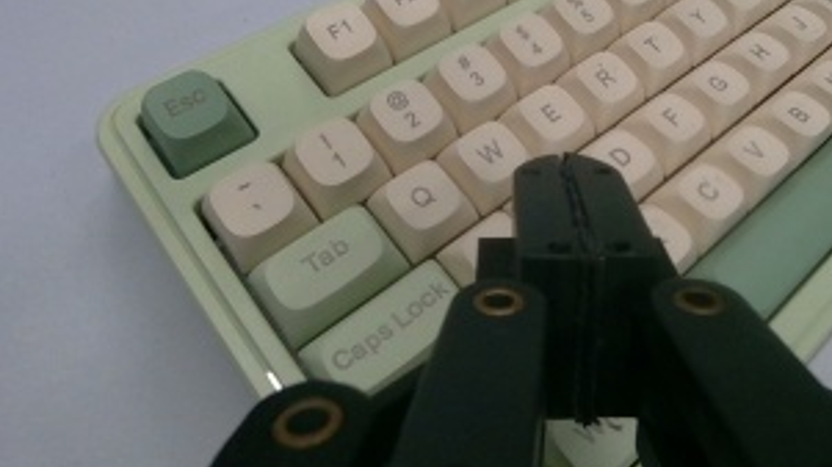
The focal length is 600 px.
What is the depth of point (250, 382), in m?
0.112
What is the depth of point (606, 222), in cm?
8.2
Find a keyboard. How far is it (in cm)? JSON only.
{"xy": [772, 23], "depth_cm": 17.2}
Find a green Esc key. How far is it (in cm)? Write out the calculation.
Location: (197, 128)
Endpoints: (170, 77), (215, 160)
Span in the image = √((215 - 170)² + (160 - 77)²) = 94 px
Physical span ≈ 2.0 cm
Depth = focal length · physical span / span in the image = 600 · 2.0 / 94 = 12.8 cm
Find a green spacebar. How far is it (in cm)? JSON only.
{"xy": [775, 247], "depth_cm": 13.3}
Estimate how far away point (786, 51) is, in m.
0.164
